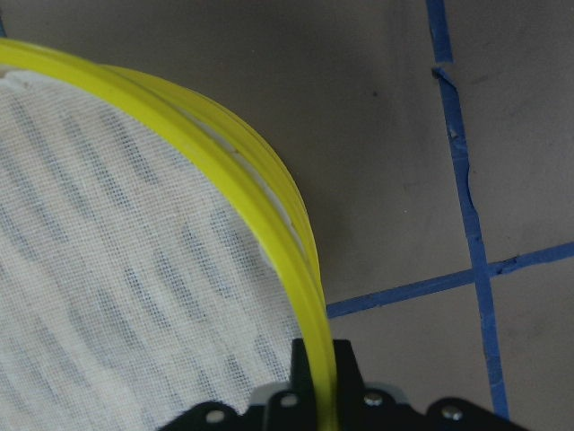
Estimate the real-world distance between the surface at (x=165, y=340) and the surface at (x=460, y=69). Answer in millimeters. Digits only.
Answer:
215
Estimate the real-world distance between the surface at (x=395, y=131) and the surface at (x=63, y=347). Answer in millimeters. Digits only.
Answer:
205
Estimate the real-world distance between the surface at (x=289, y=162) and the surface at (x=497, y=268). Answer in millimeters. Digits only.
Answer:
151
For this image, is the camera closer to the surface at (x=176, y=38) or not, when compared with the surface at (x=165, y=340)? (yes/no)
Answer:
No.
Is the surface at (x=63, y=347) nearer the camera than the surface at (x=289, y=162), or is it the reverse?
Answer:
surface at (x=63, y=347)
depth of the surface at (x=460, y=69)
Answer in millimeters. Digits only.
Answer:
242
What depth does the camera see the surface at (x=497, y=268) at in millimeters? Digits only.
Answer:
270
